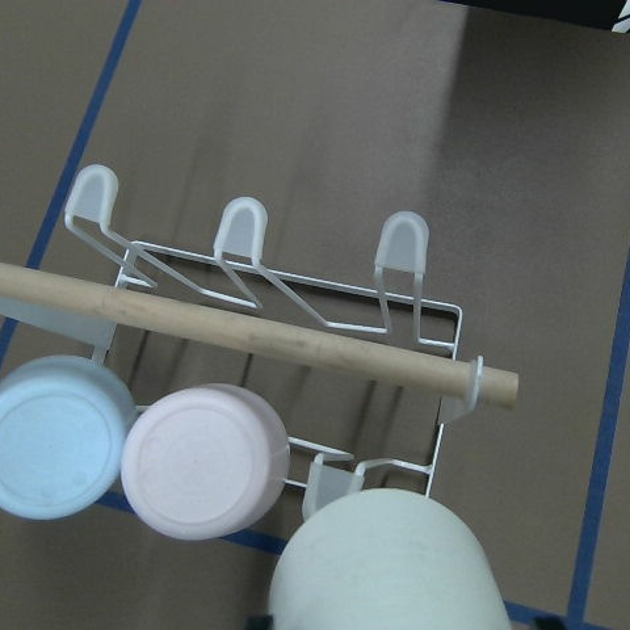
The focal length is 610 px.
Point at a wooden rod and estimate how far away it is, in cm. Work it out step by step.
Location: (156, 314)
Edge pixels: (195, 340), (202, 306)
Apparent span = √((202 - 195)² + (340 - 306)²) = 35 px
Real span ≈ 1.3 cm
Distance = focal length × real span / apparent span = 610 × 1.3 / 35 = 22.7 cm
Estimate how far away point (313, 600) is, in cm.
14.3
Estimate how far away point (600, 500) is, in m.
0.369
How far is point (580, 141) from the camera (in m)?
0.422
